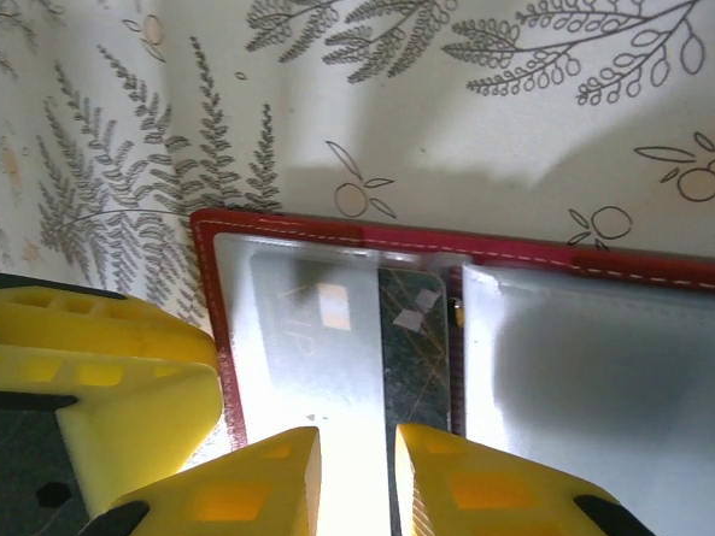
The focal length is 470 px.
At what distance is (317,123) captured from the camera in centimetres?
10.4

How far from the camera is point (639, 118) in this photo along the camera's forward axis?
0.071 m

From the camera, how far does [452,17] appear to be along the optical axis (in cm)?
8.1

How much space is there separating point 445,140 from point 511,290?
0.031 metres

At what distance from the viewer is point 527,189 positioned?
83mm

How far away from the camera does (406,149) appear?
0.094 metres

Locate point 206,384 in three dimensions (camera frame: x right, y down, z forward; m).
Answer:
(-0.038, 0.030, 0.118)

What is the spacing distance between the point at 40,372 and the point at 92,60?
0.323 feet

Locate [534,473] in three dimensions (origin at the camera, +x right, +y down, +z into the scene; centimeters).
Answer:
(2.6, 3.0, 6.9)

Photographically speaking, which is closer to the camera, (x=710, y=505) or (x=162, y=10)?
(x=710, y=505)

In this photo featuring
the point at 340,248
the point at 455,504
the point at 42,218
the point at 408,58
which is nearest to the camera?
the point at 455,504

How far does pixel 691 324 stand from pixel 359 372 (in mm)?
69

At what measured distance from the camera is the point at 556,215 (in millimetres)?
82

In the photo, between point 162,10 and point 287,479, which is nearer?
point 287,479

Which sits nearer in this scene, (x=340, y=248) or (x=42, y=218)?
(x=340, y=248)

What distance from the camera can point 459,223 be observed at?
0.305 feet

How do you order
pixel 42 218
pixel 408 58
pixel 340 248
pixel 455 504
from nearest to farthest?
pixel 455 504, pixel 408 58, pixel 340 248, pixel 42 218

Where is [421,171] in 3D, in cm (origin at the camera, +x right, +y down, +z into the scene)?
(1.3, -1.9, 9.4)

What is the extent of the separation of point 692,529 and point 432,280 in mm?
64

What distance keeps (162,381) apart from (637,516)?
0.336ft

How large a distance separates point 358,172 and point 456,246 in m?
0.027

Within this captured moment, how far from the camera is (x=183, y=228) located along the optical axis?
14.5 cm

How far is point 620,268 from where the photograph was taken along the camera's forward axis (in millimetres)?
78
